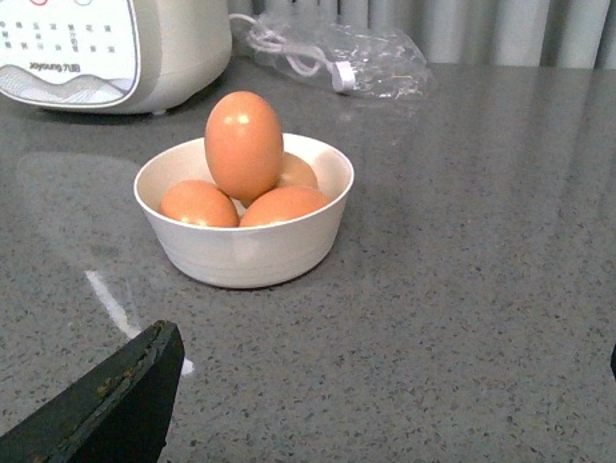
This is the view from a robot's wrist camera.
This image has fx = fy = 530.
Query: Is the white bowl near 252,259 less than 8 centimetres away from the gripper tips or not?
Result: no
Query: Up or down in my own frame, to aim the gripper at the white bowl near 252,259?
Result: down
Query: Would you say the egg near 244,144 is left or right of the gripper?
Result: left
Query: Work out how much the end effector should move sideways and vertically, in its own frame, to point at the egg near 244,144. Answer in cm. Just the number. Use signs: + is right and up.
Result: [-6.1, -3.5]
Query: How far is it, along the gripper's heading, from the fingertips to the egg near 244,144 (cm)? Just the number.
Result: 18.2
